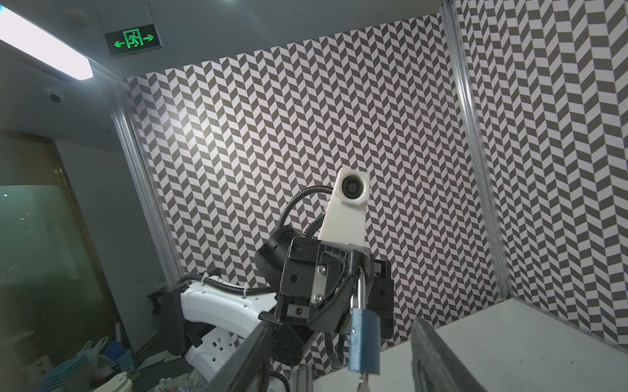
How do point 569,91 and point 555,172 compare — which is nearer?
point 569,91

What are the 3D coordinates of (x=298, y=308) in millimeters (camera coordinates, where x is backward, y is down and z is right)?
(-184, 80, -33)

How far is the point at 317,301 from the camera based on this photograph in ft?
0.53

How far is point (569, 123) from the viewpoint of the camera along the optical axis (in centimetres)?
49.1

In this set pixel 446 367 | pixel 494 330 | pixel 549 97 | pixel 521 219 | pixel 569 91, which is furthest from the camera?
pixel 521 219

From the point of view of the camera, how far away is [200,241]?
637 mm

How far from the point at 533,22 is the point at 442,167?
1.224 feet

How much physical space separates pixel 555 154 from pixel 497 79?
0.25 meters

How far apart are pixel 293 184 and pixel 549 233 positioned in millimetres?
730

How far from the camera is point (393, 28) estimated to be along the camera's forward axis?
685 millimetres

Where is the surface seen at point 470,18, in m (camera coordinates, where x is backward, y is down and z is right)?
(-0.644, -0.528, 0.391)

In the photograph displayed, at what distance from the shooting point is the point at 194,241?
0.63m

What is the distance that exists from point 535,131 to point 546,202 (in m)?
0.18

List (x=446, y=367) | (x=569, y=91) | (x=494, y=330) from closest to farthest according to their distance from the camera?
(x=446, y=367) < (x=569, y=91) < (x=494, y=330)

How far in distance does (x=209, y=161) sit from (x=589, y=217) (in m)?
0.97

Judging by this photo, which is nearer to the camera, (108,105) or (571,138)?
(571,138)

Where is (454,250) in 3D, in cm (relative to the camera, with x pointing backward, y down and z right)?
(-75.4, 13.7, 40.1)

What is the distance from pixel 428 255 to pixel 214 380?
0.77 meters

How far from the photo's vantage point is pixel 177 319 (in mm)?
363

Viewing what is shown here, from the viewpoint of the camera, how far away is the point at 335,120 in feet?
2.21

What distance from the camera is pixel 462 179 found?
2.432 feet

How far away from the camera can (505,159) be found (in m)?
0.66

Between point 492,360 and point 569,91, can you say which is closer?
point 569,91
